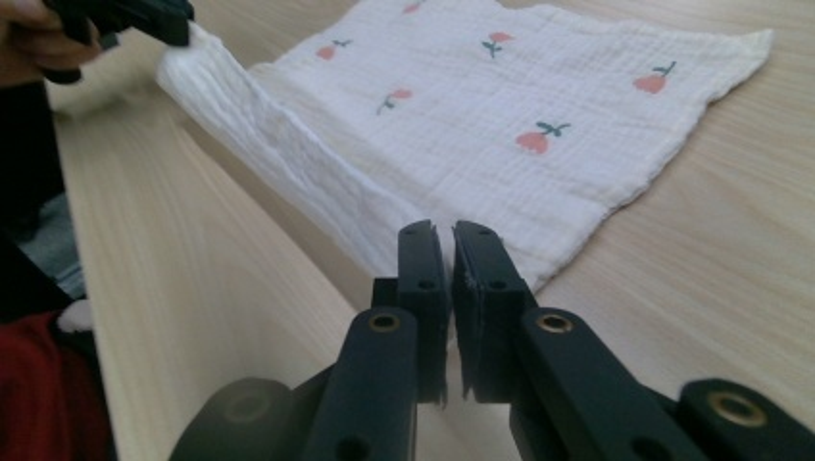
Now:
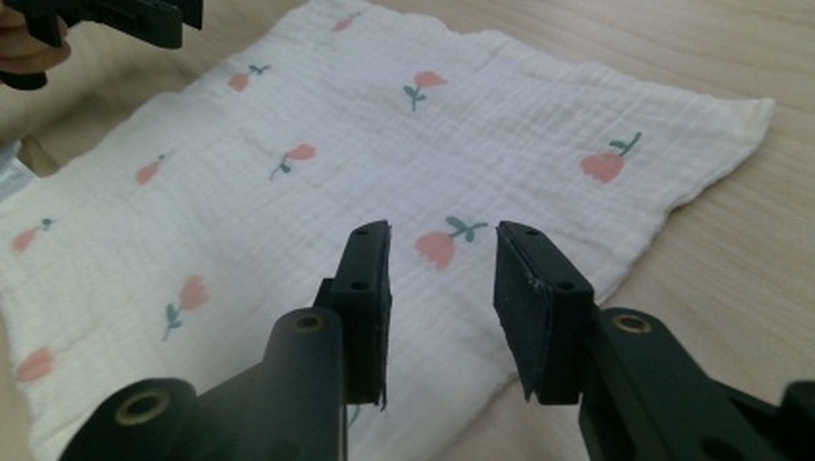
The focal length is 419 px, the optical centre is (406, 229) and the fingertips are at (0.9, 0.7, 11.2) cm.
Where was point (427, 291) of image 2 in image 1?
[533, 167]
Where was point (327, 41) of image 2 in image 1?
[400, 20]
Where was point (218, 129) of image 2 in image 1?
[317, 86]
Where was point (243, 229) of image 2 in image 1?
[367, 146]
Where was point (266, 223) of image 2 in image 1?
[386, 141]
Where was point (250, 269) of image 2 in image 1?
[382, 171]
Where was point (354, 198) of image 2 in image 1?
[457, 118]
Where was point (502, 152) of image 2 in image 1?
[570, 81]
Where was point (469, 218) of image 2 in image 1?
[555, 122]
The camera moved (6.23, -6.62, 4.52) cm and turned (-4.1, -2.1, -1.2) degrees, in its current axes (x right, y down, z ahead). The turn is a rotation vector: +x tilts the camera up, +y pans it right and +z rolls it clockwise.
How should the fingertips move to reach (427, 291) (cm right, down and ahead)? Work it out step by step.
Same point in image 1: (533, 167)
Lens distortion: small
Without the rotation = (533, 167) rotated by (4.1, 2.1, 1.2) degrees = (553, 138)
Disparity in y = 138 - 291 = -153 px
Pixels from centre = 138 - 229 = -91 px
Depth = (focal length * move down - pixels from centre * move ahead) / disparity = (419 * (-6.62) - (-91) * 4.52) / (-153) = (-2773.78 - (-411.32)) / (-153) = -2362.46 / (-153) = 15.4 cm
Right of the camera = (x - centre x) * depth / focal length = (427 - 406) * 15.4 / 419 = 0.8 cm
Down from the camera = (y - centre y) * depth / focal length = (291 - 229) * 15.4 / 419 = 2.3 cm
From the fingertips = (right, down, depth) - fingertips = (0.8, 2.3, 15.4) - (0.9, 0.7, 11.2) = (-0.1, 1.6, 4.2) cm
Between the fingers? no
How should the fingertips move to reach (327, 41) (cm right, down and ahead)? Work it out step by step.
Same point in image 1: (400, 20)
Lens distortion: small
Without the rotation = (400, 20) rotated by (4.1, 2.1, 1.2) degrees = (420, -19)
Disparity in x = 420 - 327 = 93 px
Pixels from centre = 420 - 406 = 14 px
Depth = (focal length * move right - pixels from centre * move ahead) / disparity = (419 * 6.23 - 14 * 4.52) / 93 = (2610.37 - 63.28) / 93 = 2547.09 / 93 = 27.4 cm
Right of the camera = (x - centre x) * depth / focal length = (327 - 406) * 27.4 / 419 = -5.2 cm
Down from the camera = (y - centre y) * depth / focal length = (41 - 229) * 27.4 / 419 = -12.3 cm
From the fingertips = (right, down, depth) - fingertips = (-5.2, -12.3, 27.4) - (0.9, 0.7, 11.2) = (-6.1, -13.0, 16.2) cm
Between the fingers? no
